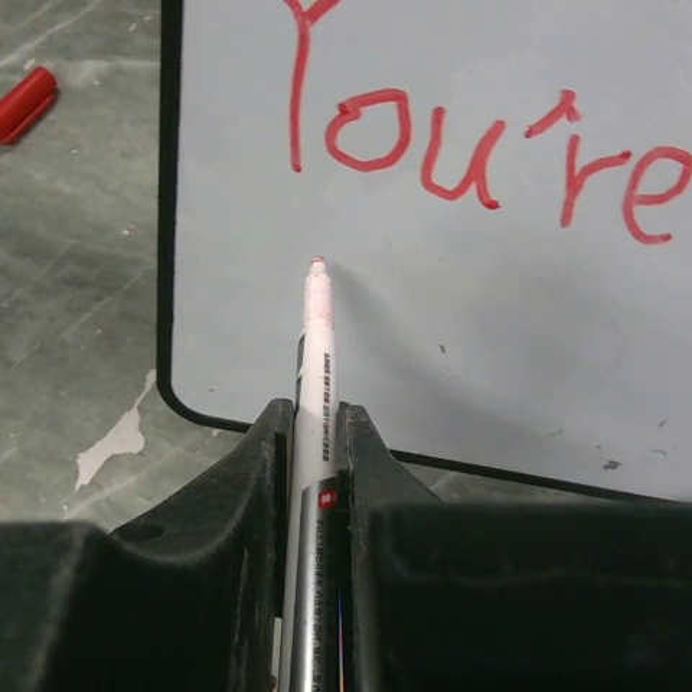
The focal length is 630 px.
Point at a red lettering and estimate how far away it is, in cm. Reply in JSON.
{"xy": [668, 152], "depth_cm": 17.1}
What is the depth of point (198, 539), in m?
0.074
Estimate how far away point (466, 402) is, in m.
0.236
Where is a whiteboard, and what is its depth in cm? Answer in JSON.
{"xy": [659, 335], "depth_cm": 21.0}
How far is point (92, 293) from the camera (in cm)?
27.6
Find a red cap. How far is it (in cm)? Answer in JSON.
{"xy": [26, 101], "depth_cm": 28.2}
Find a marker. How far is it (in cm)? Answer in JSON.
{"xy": [310, 580], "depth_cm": 11.0}
